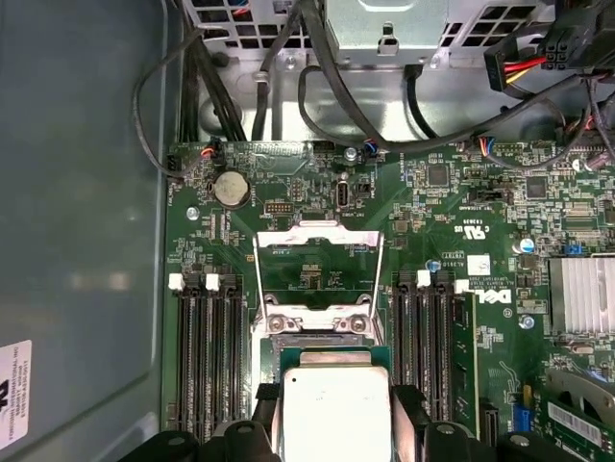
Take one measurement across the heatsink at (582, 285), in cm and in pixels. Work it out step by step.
Actual size ≈ 4.1 cm
Opposite edges: (582, 258), (582, 332)
Size in pixels = 332 − 258 = 74 px
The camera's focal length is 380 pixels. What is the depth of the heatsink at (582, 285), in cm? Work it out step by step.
Distance = focal length × actual size ÷ size in pixels = 380 × 4.1 ÷ 74 = 21.1 cm
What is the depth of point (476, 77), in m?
0.24
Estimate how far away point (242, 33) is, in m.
0.23
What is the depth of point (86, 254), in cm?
15.3
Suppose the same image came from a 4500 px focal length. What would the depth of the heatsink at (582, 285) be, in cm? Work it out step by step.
Distance = focal length × actual size ÷ size in pixels = 4500 × 4.1 ÷ 74 = 249.3 cm
